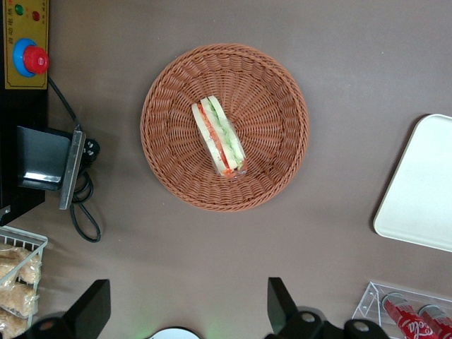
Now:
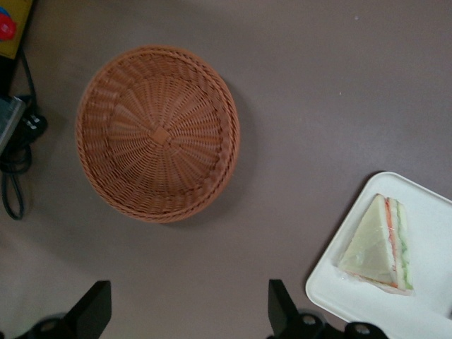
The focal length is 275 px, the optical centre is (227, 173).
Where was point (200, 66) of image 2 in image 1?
[258, 57]
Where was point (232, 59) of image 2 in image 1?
[276, 40]
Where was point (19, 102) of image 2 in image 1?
[80, 134]
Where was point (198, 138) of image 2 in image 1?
[260, 125]
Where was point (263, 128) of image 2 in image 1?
[316, 101]
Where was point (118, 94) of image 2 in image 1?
[170, 100]
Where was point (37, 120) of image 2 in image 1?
[91, 145]
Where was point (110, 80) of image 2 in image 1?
[164, 89]
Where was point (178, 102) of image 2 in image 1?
[234, 94]
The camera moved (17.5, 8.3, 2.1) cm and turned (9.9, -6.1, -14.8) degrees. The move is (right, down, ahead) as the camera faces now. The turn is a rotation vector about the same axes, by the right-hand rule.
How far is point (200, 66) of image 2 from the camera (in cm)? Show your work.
Same point in image 1: (258, 57)
Lens distortion: small
Without the rotation = (258, 57) rotated by (-9.9, 6.1, 14.8) degrees = (307, 122)
Shift in x = 307 − 200 = 107 px
Pixels from centre = 307 − 227 = 80 px
Depth = (focal length × move right − pixels from centre × move ahead) ÷ shift = (275 × 17.5 − 80 × 2.1) ÷ 107 = (4812.5 − 168) ÷ 107 = 4644.5 ÷ 107 = 43.4 cm
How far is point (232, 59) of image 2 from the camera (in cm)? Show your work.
Same point in image 1: (276, 40)
Lens distortion: small
Without the rotation = (276, 40) rotated by (-9.9, 6.1, 14.8) degrees = (328, 111)
Shift in x = 328 − 232 = 96 px
Pixels from centre = 328 − 227 = 101 px
Depth = (focal length × move right − pixels from centre × move ahead) ÷ shift = (275 × 17.5 − 101 × 2.1) ÷ 96 = (4812.5 − 212.1) ÷ 96 = 4600.4 ÷ 96 = 47.9 cm
